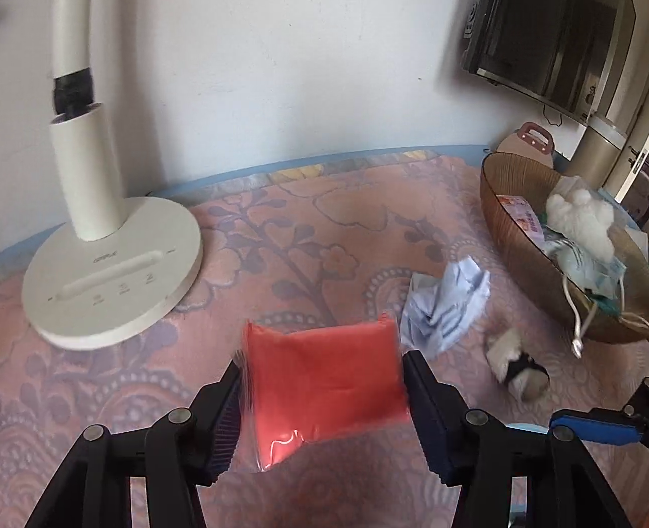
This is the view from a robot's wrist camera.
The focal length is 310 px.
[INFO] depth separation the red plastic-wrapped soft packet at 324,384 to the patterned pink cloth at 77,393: 3.0 cm.
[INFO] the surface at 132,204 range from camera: 23.5 cm.
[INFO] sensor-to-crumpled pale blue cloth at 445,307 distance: 17.4 cm.
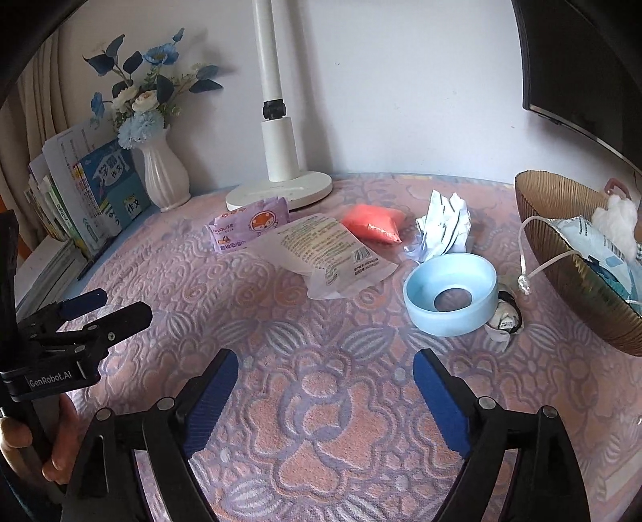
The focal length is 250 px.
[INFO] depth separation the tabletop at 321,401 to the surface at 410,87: 14.6 cm.
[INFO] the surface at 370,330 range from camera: 16.6 cm.
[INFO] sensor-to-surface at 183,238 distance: 29.3 cm.
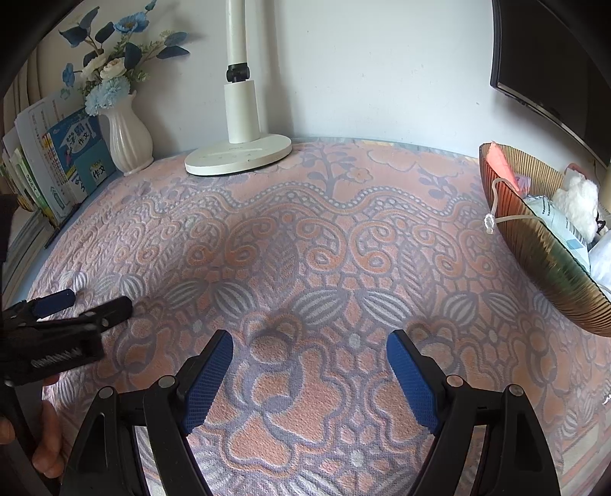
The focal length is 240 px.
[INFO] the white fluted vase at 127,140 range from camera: 29.5 cm.
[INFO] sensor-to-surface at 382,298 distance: 14.6 cm.
